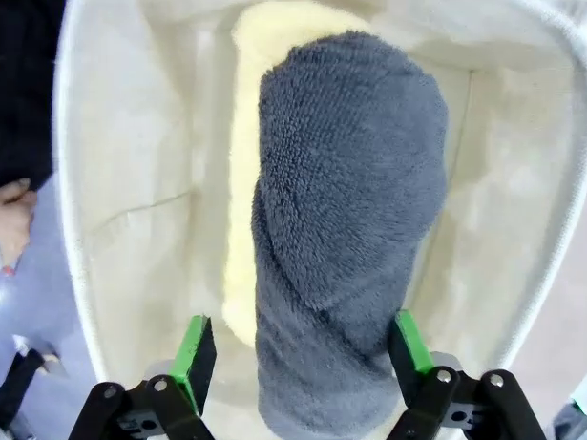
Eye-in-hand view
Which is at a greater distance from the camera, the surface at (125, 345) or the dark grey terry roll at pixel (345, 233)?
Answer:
surface at (125, 345)
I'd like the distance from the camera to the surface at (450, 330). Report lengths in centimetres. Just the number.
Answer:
21.5
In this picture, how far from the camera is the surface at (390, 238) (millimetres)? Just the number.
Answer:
111
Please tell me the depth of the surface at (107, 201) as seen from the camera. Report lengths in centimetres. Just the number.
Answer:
15.7
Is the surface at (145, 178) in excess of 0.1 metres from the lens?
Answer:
Yes
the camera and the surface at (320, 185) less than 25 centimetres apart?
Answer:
Yes
